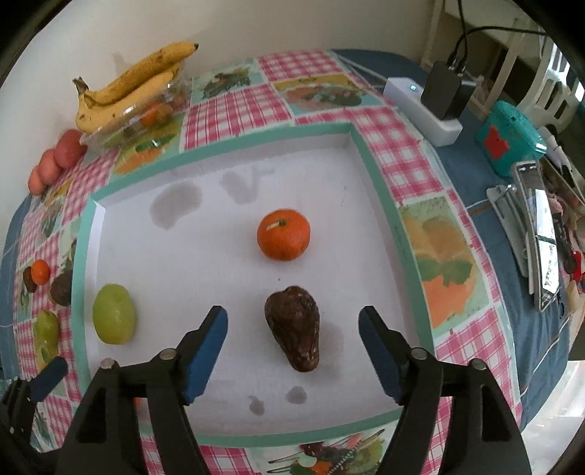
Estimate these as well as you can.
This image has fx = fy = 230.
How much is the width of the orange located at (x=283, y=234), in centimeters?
The real width of the orange located at (x=283, y=234) is roughly 3.6 centimeters.
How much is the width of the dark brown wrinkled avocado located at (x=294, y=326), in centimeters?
The real width of the dark brown wrinkled avocado located at (x=294, y=326) is roughly 2.9 centimeters.
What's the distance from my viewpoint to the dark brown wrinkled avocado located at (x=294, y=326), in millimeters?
From the lens, the dark brown wrinkled avocado located at (x=294, y=326) is about 123 millimeters away.
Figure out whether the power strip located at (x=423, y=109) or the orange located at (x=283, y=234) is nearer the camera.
Comparing how far the orange located at (x=283, y=234) and the power strip located at (x=423, y=109) are from the camera, the nearer is the orange.
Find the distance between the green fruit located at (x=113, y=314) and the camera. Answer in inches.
The camera is separated from the green fruit located at (x=113, y=314) by 4.9 inches.
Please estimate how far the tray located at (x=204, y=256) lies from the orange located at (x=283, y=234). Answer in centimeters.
The straight-line distance between the tray located at (x=204, y=256) and the orange located at (x=283, y=234) is 7.2 centimeters.
